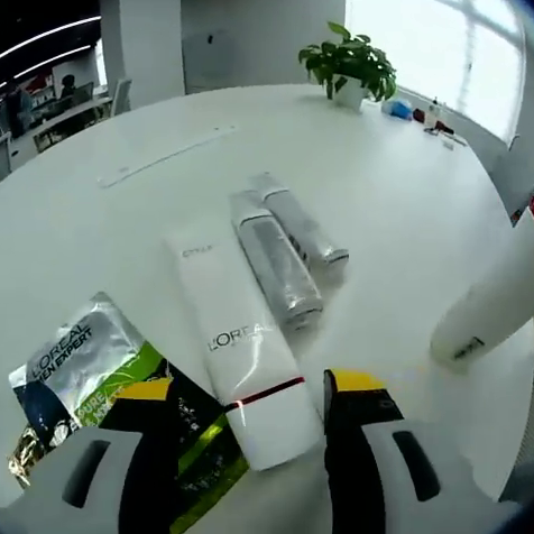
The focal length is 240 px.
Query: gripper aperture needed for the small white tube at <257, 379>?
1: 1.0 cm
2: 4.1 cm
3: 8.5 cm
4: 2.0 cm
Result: 2
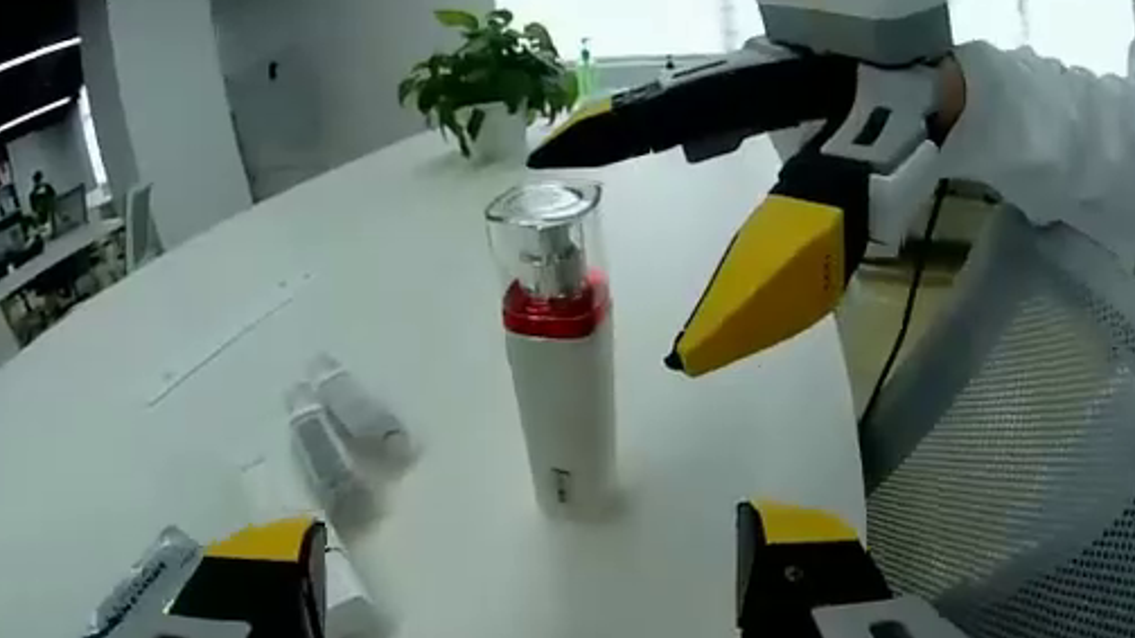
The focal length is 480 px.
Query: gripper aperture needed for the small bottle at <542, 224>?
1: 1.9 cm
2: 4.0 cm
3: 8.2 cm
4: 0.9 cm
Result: 2
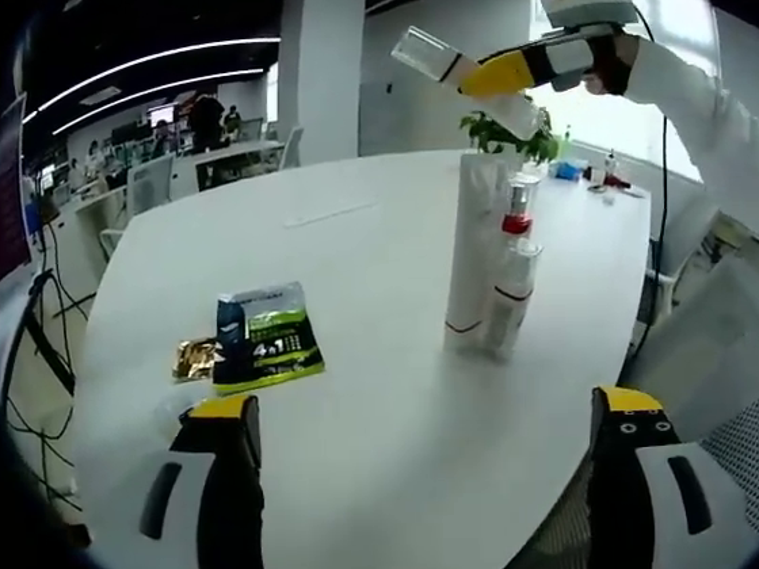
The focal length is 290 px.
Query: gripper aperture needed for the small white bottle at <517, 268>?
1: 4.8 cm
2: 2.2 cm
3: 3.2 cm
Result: 3
